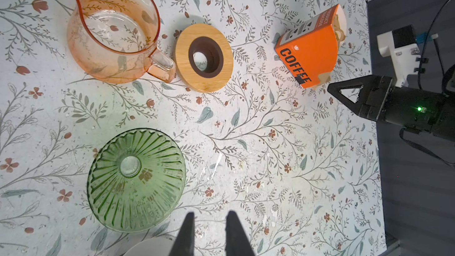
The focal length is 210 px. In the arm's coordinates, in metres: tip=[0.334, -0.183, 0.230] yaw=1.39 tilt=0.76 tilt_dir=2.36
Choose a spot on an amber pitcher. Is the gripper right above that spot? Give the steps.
Amber pitcher: pixel (113, 30)
Going straight down, the gripper lands at: (131, 167)
Gap right in the picture ≈ -0.031 m
Gap up in the picture ≈ 0.170 m
Picture right, in the arm's axes = (cos(yaw), sin(yaw)) = (cos(1.39), sin(1.39)) = (0.180, 0.984)
Picture up, in the arm's axes = (-sin(yaw), cos(yaw)) = (-0.984, 0.180)
Move = gap right × picture right + gap up × picture up = -0.031 × (0.180, 0.984) + 0.170 × (-0.984, 0.180) = (-0.173, 0.000) m
New position = tip + move = (0.334, -0.183) + (-0.173, 0.000) = (0.161, -0.183) m
Length of the move = √((-0.173)² + 0.000²) = 0.173 m
Lined up (within 0.02 m)? 0.173 ≥ 0.02, so no
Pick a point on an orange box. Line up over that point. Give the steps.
Orange box: pixel (306, 48)
Going straight down, the gripper lands at: (131, 167)
Gap right in the picture ≈ 0.289 m
Gap up in the picture ≈ 0.187 m
Picture right, in the arm's axes = (cos(yaw), sin(yaw)) = (cos(1.39), sin(1.39)) = (0.180, 0.984)
Picture up, in the arm's axes = (-sin(yaw), cos(yaw)) = (-0.984, 0.180)
Move = gap right × picture right + gap up × picture up = 0.289 × (0.180, 0.984) + 0.187 × (-0.984, 0.180) = (-0.132, 0.318) m
New position = tip + move = (0.334, -0.183) + (-0.132, 0.318) = (0.202, 0.135) m
Length of the move = √((-0.132)² + 0.318²) = 0.344 m
Lined up to begin with (within 0.02 m)? 0.344 ≥ 0.02, so no
